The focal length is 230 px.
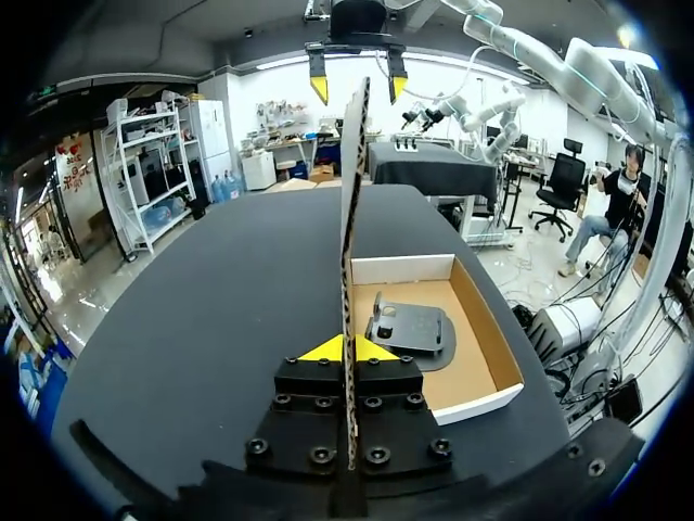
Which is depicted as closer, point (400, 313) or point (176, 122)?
point (400, 313)

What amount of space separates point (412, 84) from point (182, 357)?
5247 millimetres

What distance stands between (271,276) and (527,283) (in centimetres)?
175.6

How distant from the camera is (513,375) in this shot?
13.9cm

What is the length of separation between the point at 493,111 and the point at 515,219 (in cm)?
179.9

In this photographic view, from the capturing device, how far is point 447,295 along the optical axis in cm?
26.7

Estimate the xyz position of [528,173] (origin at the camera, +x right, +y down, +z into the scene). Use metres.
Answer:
(4.830, -2.204, 4.469)

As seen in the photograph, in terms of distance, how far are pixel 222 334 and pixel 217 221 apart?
0.429 meters

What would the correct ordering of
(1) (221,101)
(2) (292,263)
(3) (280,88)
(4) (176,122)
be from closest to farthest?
(2) (292,263)
(4) (176,122)
(1) (221,101)
(3) (280,88)

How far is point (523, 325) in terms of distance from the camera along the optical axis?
2.993 ft

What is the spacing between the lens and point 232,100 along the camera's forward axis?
11.482ft

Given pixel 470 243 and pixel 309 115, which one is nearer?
pixel 470 243

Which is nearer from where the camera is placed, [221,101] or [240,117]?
[221,101]

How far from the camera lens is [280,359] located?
21.0 cm

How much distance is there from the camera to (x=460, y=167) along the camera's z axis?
3.686 feet

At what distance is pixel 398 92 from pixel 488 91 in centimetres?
197.3

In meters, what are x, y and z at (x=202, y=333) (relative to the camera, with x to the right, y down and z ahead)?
(-0.186, 0.100, 0.235)

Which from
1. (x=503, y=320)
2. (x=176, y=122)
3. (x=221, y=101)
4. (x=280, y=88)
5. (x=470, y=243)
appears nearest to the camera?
(x=503, y=320)

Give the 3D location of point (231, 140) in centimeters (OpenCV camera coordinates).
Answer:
(-236.0, -229.9, 375.3)

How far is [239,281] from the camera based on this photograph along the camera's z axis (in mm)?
325

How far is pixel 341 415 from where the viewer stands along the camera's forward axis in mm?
63

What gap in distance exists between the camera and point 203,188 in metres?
3.267

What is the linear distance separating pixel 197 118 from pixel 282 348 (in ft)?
14.258
